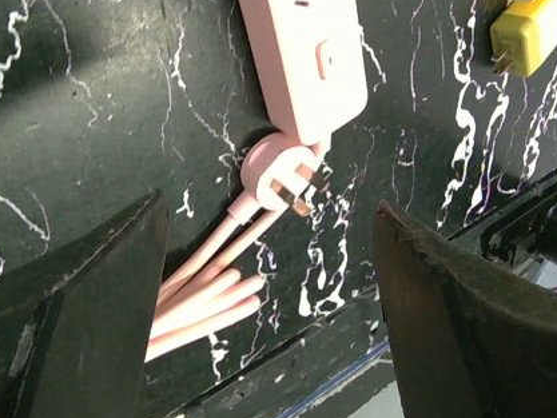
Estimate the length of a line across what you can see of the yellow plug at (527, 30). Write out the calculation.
Real span ≈ 4.6 cm
Opposite edges: (525, 2), (532, 72)
Apparent span = sqrt((532 - 525)^2 + (72 - 2)^2) = 70 px
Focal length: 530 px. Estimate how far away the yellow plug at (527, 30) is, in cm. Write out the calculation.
Depth = focal length * real span / apparent span = 530 * 4.6 / 70 = 34.8 cm
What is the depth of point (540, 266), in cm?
52.7
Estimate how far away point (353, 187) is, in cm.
32.0
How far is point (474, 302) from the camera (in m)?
0.07
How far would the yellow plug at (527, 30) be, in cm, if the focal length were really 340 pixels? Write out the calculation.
Depth = focal length * real span / apparent span = 340 * 4.6 / 70 = 22.3 cm
